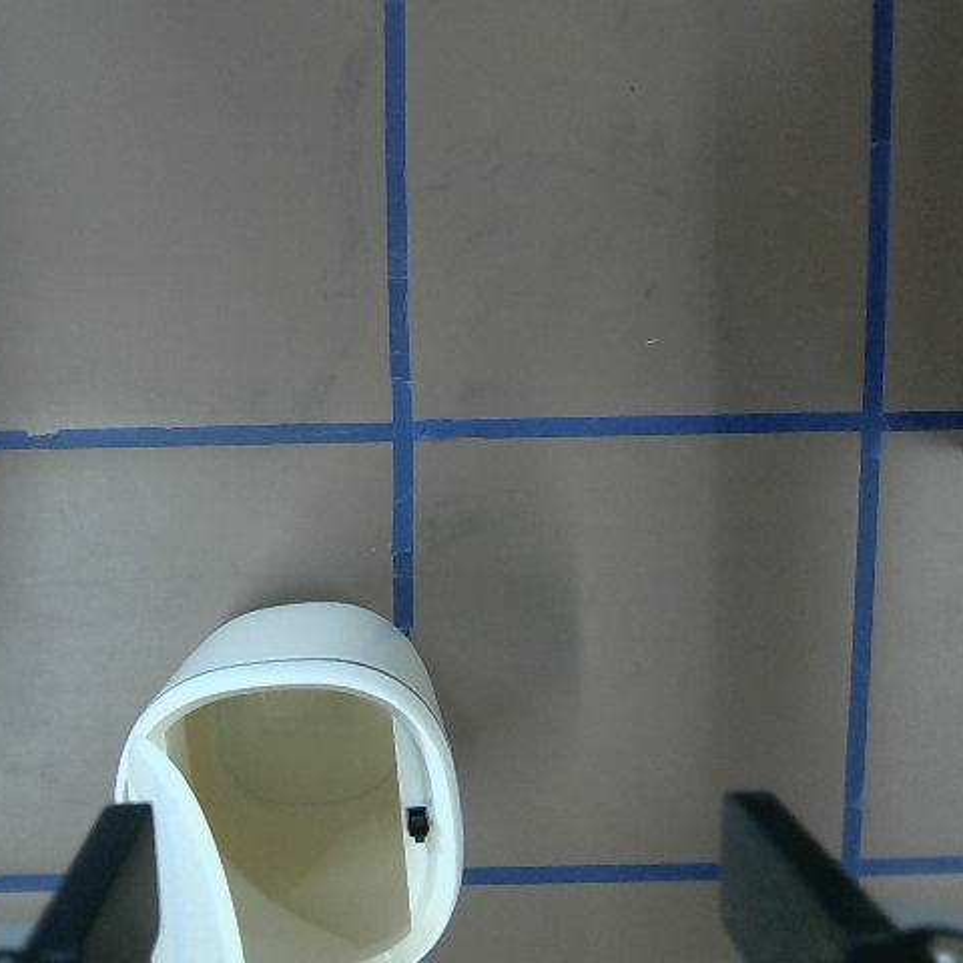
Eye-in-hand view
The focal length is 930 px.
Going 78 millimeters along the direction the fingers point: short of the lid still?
yes
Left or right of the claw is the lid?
left
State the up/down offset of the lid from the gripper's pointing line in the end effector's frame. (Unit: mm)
117 down
